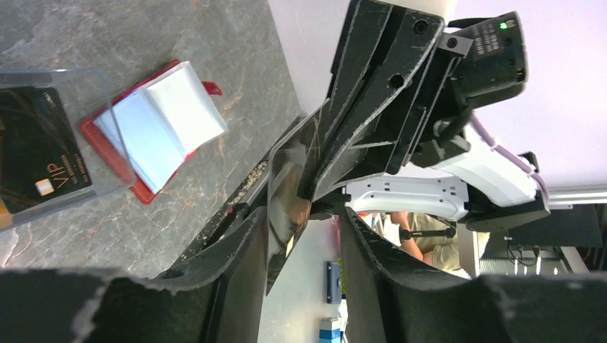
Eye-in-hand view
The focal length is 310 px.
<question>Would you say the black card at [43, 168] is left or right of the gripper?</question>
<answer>Left.</answer>
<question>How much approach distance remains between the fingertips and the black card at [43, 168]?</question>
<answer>7.5 cm.</answer>
